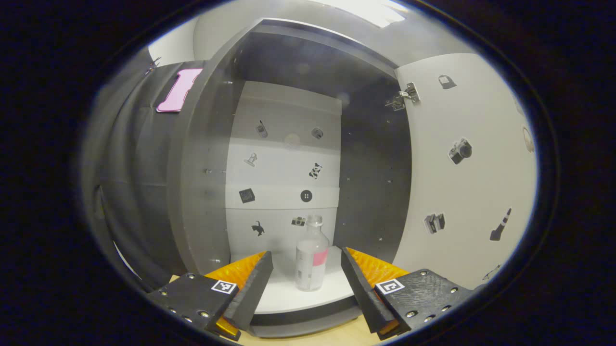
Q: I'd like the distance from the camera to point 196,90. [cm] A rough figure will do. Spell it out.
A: ten centimetres
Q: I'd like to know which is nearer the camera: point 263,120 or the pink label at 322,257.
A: the pink label at 322,257
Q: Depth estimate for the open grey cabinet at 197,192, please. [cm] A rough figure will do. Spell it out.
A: fourteen centimetres
